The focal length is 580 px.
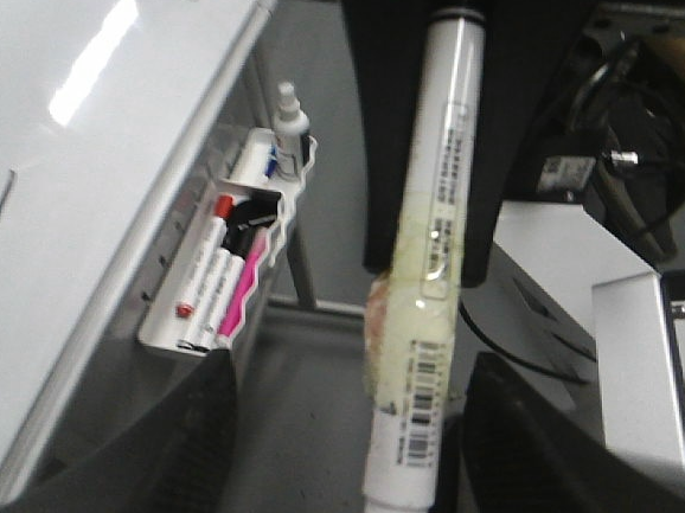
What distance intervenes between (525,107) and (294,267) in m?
0.97

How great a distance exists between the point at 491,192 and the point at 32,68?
1.231 feet

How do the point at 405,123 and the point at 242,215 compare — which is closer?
the point at 405,123

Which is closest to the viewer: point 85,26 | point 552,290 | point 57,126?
point 57,126

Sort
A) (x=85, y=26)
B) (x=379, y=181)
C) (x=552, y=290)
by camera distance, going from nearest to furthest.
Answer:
(x=379, y=181), (x=85, y=26), (x=552, y=290)

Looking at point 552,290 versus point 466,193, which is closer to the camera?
point 466,193

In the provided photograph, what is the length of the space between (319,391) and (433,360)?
116.5 centimetres

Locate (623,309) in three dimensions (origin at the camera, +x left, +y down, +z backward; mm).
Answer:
(-98, 18, -205)

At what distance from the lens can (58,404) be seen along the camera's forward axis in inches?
14.08

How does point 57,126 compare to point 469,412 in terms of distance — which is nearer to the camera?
point 469,412

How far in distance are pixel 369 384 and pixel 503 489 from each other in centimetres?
4.1

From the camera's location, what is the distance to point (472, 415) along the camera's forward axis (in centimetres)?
11.2

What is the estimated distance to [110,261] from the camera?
403 mm

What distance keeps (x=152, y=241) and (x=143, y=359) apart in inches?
6.58

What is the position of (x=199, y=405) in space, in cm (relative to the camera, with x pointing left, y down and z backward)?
(2.1, 2.2, -9.0)

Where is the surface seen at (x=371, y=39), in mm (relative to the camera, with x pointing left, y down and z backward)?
(-7, -49, -131)

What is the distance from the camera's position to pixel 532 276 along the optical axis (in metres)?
0.52

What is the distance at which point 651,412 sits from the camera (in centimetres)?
18.1

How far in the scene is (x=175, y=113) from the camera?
1.535ft

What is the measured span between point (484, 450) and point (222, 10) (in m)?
0.52

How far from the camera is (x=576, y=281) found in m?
0.52

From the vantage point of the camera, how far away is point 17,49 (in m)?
0.39

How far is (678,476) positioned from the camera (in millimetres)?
168
